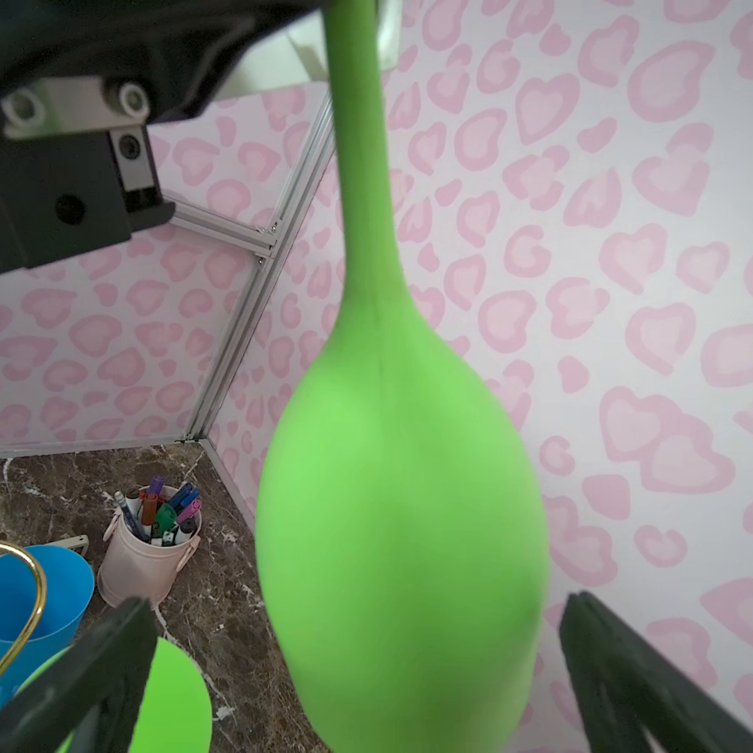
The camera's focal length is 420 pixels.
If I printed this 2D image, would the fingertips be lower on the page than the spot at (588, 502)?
Yes.

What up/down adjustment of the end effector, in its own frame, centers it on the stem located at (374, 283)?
Up: 2.7 inches.

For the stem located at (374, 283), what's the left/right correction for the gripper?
Right: 0.1 inches.

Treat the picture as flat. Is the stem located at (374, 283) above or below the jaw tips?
Above.

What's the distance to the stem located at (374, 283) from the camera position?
Roughly 2.8 inches.

